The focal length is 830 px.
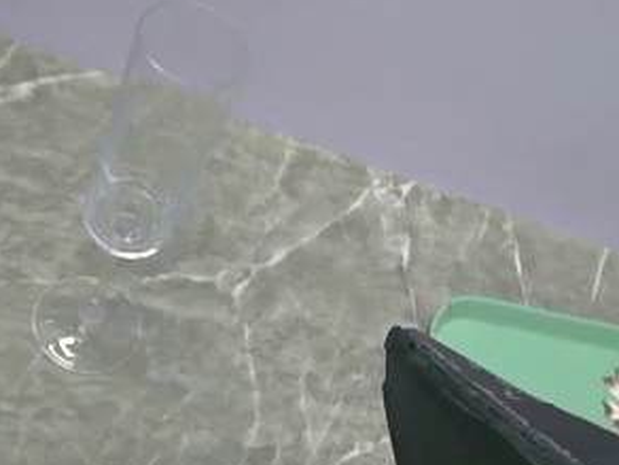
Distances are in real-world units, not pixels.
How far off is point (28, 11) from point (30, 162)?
12.5cm

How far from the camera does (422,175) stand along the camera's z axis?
0.700m

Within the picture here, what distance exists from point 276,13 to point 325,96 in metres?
0.082

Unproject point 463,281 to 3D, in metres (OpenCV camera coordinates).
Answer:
(0.114, 0.037, 0.653)

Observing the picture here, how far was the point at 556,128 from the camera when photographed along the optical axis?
655 mm

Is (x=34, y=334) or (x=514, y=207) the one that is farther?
(x=514, y=207)

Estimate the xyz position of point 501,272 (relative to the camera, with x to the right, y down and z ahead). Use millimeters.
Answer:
(146, 31, 674)

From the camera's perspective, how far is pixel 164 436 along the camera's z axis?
48.7 centimetres

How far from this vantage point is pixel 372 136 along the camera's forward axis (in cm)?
67.2

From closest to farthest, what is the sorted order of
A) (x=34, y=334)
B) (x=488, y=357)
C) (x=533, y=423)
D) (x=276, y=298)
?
(x=533, y=423) → (x=34, y=334) → (x=276, y=298) → (x=488, y=357)

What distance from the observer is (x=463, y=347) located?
2.007 feet

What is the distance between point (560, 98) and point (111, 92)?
330mm

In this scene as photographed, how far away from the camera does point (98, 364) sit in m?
0.496

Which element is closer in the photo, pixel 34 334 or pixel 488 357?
pixel 34 334

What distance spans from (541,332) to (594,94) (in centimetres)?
17.6

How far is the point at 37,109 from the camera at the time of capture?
584 millimetres

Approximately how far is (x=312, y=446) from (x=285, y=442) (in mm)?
18

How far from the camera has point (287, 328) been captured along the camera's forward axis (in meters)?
0.565

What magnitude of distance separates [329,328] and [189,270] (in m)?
0.104

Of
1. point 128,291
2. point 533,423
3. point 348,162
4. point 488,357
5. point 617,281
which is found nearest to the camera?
point 533,423

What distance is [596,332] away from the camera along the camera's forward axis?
664 mm

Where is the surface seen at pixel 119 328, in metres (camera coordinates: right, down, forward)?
(-0.120, 0.060, 0.514)
